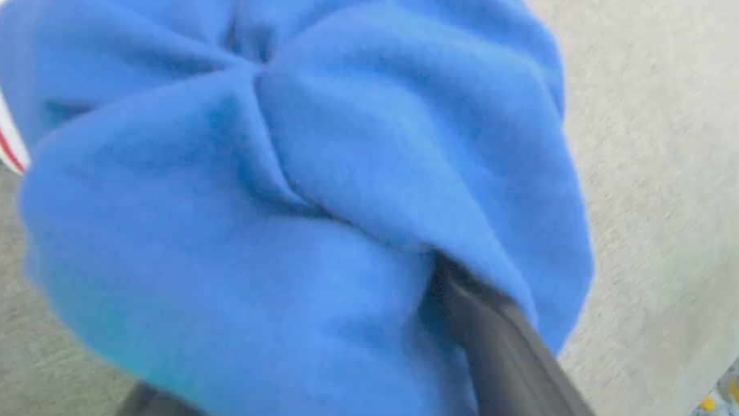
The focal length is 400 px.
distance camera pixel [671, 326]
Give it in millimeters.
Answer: Somewhere near 241 mm.
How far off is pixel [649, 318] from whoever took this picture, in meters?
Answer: Depth: 0.232 m.
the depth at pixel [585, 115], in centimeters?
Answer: The camera is 22.4 cm from pixel [585, 115].
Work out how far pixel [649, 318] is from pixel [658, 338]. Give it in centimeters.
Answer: Roughly 1.4 cm.
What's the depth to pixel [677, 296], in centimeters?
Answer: Pixel [677, 296] sits about 24.8 cm away.
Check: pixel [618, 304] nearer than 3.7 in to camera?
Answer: No.
